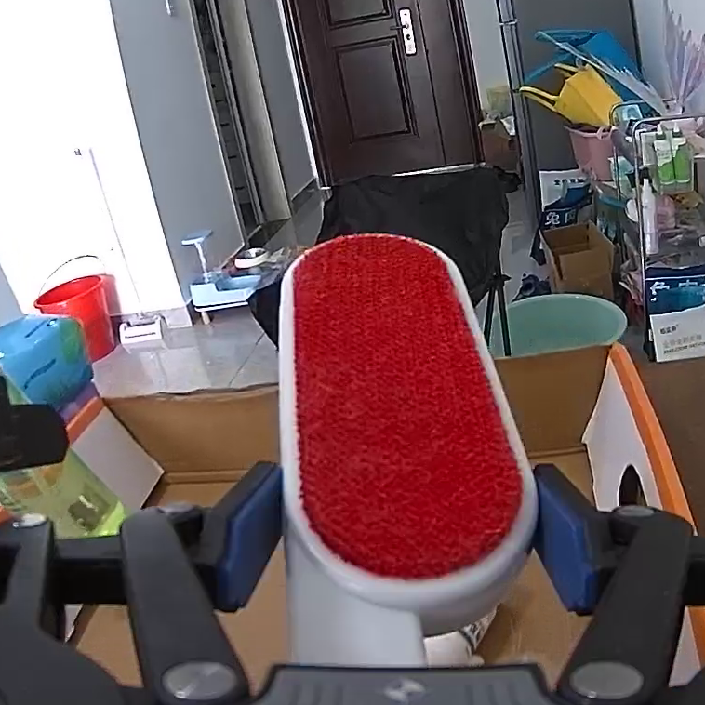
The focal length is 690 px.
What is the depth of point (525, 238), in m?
2.822
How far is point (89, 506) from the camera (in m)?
0.207
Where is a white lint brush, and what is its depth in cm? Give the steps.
Location: (396, 416)
Endpoints: (280, 456), (523, 444)
Size in the image = sqrt((523 - 280)**2 + (456 - 444)**2) = 243 px
Actual size ~ 4.7 cm
Depth = focal length * actual size / size in the image = 690 * 4.7 / 243 = 13.3 cm
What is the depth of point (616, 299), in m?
2.087
